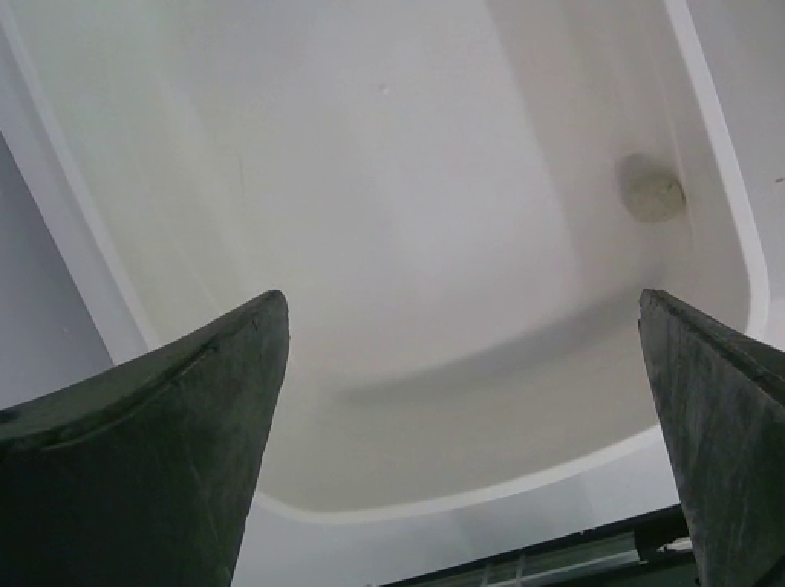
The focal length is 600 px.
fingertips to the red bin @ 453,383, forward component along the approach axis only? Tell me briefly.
I don't see a red bin.
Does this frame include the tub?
Yes.
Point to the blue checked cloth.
No blue checked cloth in view, so I can't say.
